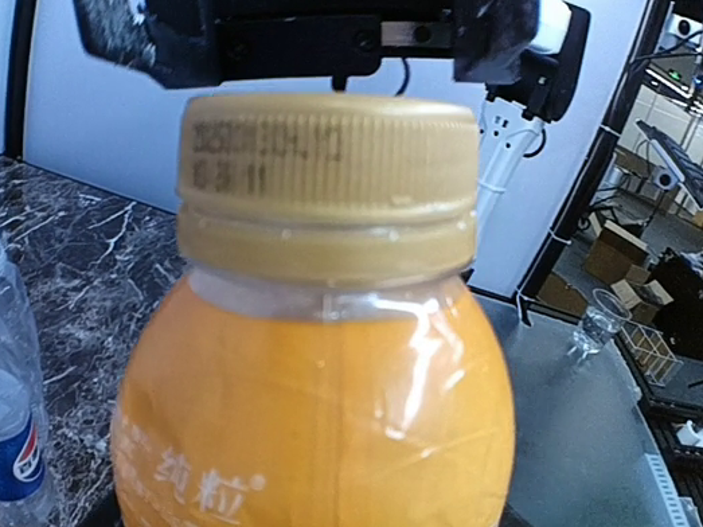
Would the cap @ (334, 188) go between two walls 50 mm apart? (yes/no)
yes
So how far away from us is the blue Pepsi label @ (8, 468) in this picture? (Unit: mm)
approx. 211 mm
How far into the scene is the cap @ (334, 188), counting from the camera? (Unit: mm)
approx. 53 mm
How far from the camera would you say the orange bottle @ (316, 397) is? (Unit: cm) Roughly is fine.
approx. 5 cm
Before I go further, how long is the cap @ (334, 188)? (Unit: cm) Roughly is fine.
approx. 4 cm
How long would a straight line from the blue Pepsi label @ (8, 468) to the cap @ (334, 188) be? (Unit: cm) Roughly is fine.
approx. 27 cm
